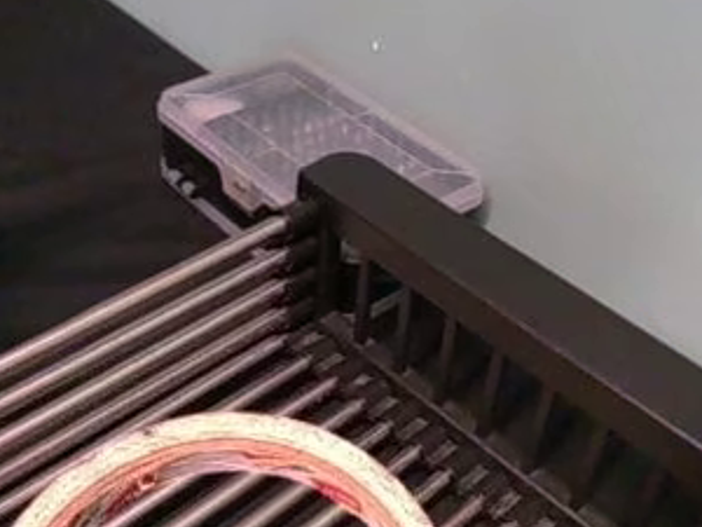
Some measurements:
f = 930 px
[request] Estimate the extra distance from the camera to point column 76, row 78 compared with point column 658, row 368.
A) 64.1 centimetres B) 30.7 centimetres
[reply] B)
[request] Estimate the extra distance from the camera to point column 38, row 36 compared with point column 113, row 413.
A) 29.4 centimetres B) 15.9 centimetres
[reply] A)
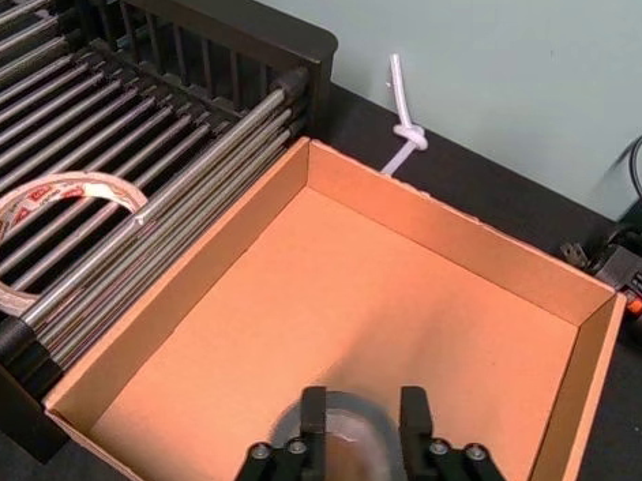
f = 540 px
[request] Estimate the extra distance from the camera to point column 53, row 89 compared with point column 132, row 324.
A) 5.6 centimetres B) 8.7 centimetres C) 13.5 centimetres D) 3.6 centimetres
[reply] C)
